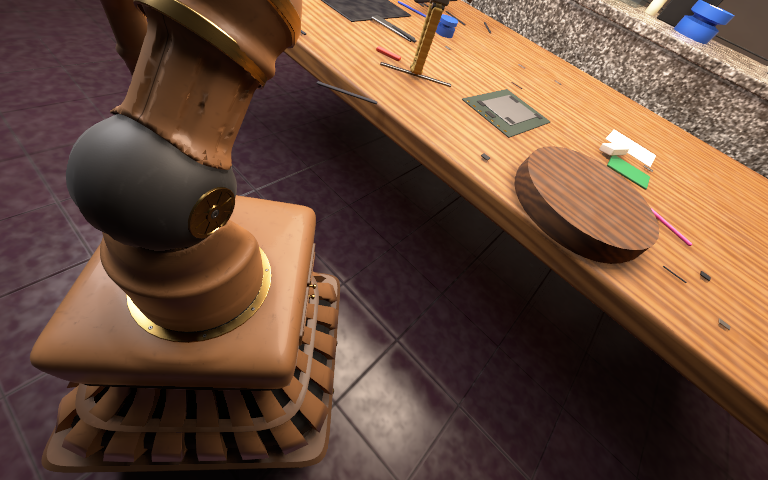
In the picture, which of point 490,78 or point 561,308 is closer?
point 490,78

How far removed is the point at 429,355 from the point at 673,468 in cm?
110.3

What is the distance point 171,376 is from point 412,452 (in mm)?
907

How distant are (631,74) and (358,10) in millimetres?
1497

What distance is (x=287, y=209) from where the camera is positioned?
25.39 inches

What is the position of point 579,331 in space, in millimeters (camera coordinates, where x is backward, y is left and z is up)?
(-1546, -995, -466)

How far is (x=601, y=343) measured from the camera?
5.040 ft

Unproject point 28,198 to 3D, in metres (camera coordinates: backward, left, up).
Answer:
(-1.240, 1.451, 0.169)

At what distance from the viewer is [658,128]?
1366 mm

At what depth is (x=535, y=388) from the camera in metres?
1.307

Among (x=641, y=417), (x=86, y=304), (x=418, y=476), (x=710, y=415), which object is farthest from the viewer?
(x=710, y=415)

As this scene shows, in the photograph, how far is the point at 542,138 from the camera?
40.27 inches

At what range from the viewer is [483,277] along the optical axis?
1.596 metres

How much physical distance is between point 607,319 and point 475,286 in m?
0.771

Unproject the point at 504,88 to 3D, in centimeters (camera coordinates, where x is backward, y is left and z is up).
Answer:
(-119.3, -47.3, 59.5)

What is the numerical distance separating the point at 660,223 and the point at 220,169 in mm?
1140

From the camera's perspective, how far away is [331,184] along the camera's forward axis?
171.6cm

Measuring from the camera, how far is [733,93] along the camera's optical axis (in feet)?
4.726

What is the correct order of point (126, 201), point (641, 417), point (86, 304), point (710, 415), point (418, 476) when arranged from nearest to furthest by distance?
point (126, 201), point (86, 304), point (418, 476), point (641, 417), point (710, 415)

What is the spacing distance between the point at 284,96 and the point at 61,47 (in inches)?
50.70

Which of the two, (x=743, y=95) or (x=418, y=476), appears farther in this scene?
(x=743, y=95)

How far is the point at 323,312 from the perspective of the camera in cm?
82.0

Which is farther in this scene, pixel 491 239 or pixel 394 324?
pixel 491 239
